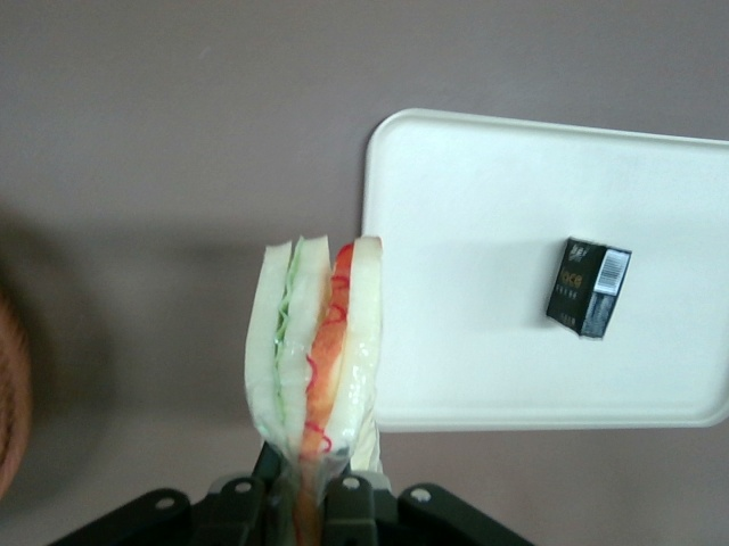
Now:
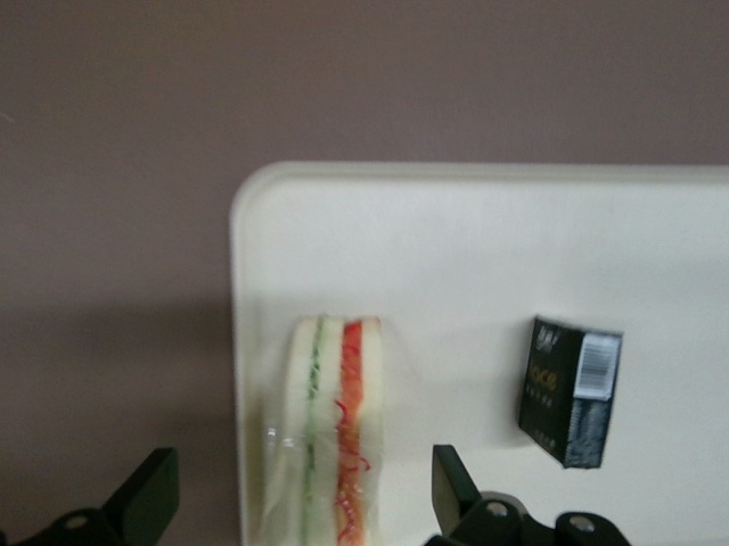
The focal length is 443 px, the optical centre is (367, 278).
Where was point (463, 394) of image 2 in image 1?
[511, 288]
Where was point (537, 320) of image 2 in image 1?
[570, 240]
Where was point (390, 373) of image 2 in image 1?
[463, 269]
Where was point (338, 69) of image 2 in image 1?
[452, 36]
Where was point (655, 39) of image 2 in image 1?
[696, 28]
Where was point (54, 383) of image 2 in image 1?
[232, 257]
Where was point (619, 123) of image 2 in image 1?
[654, 96]
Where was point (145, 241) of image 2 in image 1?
[300, 159]
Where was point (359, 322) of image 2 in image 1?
moved
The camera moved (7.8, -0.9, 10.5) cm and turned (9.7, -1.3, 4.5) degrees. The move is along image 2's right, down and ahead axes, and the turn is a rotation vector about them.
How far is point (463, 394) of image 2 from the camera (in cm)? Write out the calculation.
Same point in image 1: (511, 288)
Lens distortion: small
With the camera's turn undone = (511, 288) rotated by (-9.7, 1.3, -4.5) degrees = (528, 352)
Parallax in x = 528 - 463 = 65 px
Pixels from centre = 528 - 367 = 161 px
Depth = (focal length * move right - pixels from centre * move ahead) / parallax = (443 * 7.8 - 161 * 10.5) / 65 = (3455.4 - 1690.5) / 65 = 1764.9 / 65 = 27.2 cm
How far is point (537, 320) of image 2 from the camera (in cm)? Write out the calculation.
Same point in image 1: (570, 240)
Lens distortion: small
With the camera's turn undone = (570, 240) rotated by (-9.7, 1.3, -4.5) degrees = (581, 299)
Parallax in x = 581 - 537 = 44 px
Pixels from centre = 581 - 367 = 214 px
Depth = (focal length * move right - pixels from centre * move ahead) / parallax = (443 * 7.8 - 214 * 10.5) / 44 = (3455.4 - 2247) / 44 = 1208.4 / 44 = 27.5 cm
